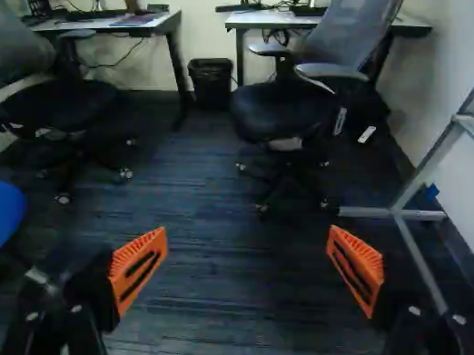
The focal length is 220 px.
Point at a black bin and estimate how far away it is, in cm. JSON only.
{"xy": [212, 82], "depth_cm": 183.7}
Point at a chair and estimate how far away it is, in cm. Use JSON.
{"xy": [53, 105], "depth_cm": 108.8}
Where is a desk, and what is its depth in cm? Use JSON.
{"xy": [111, 22], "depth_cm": 140.2}
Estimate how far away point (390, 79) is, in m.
1.649
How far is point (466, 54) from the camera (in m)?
1.026
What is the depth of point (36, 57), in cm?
111.1
